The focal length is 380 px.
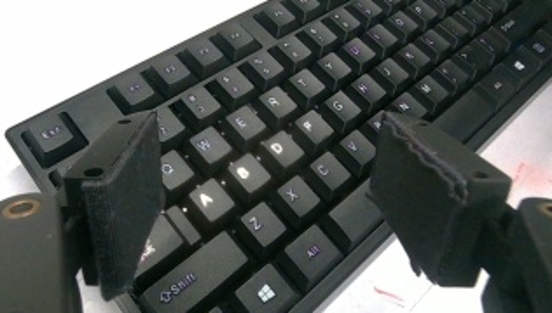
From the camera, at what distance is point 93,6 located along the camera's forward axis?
0.202 m

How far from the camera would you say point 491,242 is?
81 millimetres

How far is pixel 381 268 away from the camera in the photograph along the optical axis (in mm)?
163

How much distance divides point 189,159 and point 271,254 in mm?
50

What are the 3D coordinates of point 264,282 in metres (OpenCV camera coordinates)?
(-0.004, 0.044, 0.132)

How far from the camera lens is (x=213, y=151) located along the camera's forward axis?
150mm

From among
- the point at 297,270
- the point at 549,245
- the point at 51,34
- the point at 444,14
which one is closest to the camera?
the point at 549,245

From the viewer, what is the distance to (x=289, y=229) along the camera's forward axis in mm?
146

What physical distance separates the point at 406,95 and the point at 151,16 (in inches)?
5.55

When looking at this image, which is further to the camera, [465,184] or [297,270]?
[297,270]

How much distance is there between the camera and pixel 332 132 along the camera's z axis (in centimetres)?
16.8

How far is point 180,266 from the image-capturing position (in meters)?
0.127

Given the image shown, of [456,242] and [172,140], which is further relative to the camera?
[172,140]

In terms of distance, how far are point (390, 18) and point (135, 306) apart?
0.189 m

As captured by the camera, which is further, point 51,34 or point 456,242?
point 51,34

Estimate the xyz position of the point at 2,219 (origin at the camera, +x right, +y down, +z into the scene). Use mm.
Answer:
(-53, 12, 69)

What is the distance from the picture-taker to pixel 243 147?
15.6cm

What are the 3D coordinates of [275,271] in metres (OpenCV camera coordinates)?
(-0.001, 0.041, 0.135)

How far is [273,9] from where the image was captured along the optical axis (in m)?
0.199

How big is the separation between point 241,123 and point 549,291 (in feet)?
0.389

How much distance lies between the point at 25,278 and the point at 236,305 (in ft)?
0.270

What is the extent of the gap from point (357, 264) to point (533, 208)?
80mm

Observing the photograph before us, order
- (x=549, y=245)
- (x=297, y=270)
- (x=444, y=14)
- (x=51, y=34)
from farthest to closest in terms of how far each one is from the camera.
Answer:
(x=444, y=14), (x=51, y=34), (x=297, y=270), (x=549, y=245)
